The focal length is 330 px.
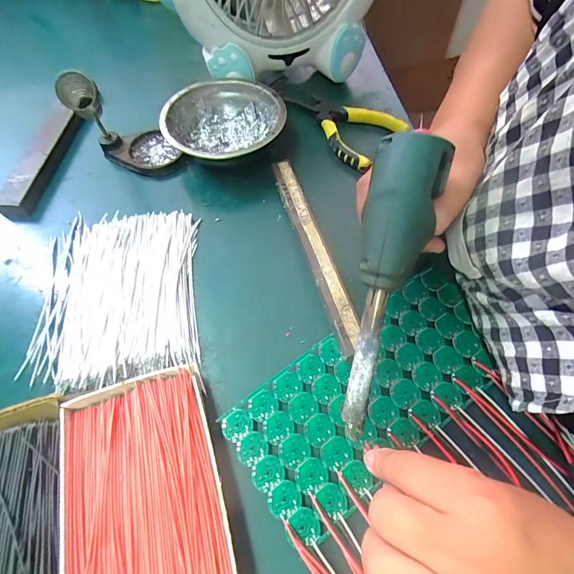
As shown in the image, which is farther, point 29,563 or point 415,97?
point 415,97

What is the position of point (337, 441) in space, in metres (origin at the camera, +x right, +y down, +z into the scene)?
(0.035, 0.106, 0.227)

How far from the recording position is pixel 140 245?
0.302 meters

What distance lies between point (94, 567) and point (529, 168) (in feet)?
1.110

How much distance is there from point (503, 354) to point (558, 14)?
195 millimetres

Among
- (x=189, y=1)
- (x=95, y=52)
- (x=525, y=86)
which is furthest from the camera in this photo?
(x=95, y=52)

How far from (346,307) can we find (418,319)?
0.202 feet

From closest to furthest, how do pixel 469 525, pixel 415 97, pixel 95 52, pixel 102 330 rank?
pixel 469 525
pixel 102 330
pixel 95 52
pixel 415 97

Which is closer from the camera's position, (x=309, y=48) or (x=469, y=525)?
(x=469, y=525)

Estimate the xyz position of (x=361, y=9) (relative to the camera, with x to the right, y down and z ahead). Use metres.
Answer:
(0.079, -0.295, 0.351)

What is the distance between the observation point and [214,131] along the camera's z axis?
1.172 feet

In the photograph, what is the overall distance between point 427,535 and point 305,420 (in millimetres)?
102

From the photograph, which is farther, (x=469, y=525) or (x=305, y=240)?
(x=305, y=240)

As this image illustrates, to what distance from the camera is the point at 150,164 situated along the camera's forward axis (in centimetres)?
35.7

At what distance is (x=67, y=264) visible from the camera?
30.5cm

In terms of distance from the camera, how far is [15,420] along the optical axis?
223mm

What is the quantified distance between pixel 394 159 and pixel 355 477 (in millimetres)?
198

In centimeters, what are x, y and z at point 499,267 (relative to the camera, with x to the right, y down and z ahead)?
(12.5, -1.2, 19.5)

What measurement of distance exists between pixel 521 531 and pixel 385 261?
0.131m

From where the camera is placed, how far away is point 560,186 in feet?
0.570

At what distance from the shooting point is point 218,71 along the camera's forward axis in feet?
1.188

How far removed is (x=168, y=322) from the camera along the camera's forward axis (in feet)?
0.884

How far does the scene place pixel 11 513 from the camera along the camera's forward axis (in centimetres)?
19.8
